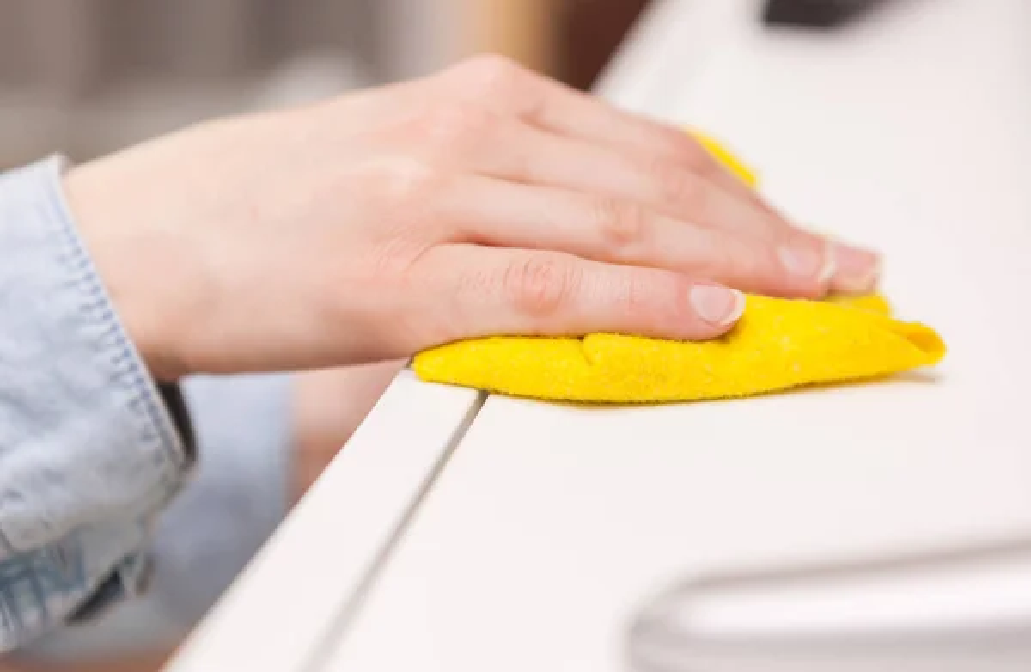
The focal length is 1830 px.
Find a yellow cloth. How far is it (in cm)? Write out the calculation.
Location: (696, 365)
Edges: (418, 375), (933, 334)
Size in the image = sqrt((933 - 418)**2 + (375 - 334)**2) = 517 px
True size ~ 11.5 cm
Distance from the camera = focal length * true size / size in the image = 1830 * 11.5 / 517 = 40.7 cm
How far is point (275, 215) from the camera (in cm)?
43.9
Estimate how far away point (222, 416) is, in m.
0.567
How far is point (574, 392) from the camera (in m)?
0.402
